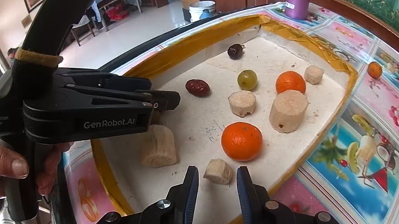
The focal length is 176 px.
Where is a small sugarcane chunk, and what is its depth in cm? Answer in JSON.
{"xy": [219, 171], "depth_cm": 12.9}
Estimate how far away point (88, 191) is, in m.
0.138
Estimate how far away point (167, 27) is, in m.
2.153
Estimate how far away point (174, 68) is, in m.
0.216
